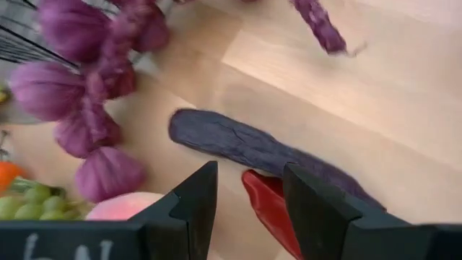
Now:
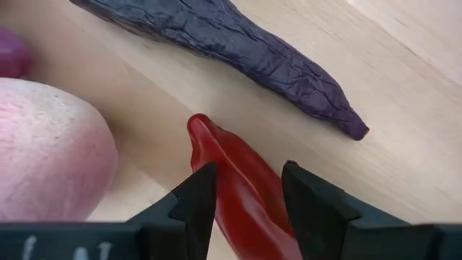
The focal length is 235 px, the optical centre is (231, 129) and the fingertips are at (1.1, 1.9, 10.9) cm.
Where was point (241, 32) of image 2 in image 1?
[278, 154]
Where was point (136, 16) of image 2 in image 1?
[214, 149]
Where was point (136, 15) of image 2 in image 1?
[214, 149]
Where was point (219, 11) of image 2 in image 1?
[263, 143]
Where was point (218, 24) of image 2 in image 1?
[263, 150]
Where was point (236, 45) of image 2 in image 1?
[276, 161]
